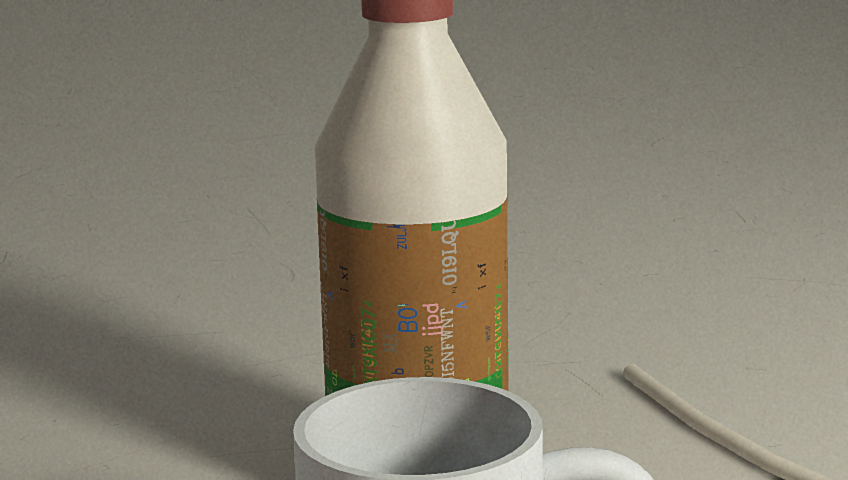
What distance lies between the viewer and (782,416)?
665 millimetres

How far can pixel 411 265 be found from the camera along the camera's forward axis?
0.548 meters

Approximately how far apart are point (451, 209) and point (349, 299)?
47mm

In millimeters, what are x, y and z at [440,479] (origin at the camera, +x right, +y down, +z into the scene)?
(4, 61, 431)

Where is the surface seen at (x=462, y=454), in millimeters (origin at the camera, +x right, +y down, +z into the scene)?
(11, 63, 496)

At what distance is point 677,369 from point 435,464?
0.780 ft

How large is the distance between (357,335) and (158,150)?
54.4 cm

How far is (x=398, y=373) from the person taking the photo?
1.839 ft

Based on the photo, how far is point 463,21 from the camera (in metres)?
1.478

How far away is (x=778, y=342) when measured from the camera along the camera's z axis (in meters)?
0.740

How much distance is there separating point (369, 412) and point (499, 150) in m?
0.111

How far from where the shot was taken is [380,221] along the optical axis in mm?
546

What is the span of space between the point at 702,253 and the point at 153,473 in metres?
0.344

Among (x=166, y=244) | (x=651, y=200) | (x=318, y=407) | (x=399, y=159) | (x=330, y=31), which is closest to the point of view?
(x=318, y=407)

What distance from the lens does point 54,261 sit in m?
0.869

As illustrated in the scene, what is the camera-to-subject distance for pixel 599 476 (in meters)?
0.465

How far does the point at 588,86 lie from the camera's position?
1226 millimetres

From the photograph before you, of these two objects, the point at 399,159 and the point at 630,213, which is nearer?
the point at 399,159

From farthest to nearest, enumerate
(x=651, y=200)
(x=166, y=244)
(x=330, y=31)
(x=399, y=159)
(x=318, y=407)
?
(x=330, y=31)
(x=651, y=200)
(x=166, y=244)
(x=399, y=159)
(x=318, y=407)

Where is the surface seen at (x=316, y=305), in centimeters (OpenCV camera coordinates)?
(-5.1, 3.1, 79.8)

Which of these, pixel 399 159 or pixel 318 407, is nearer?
pixel 318 407

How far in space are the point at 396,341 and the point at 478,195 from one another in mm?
55

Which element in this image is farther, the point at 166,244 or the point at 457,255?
the point at 166,244
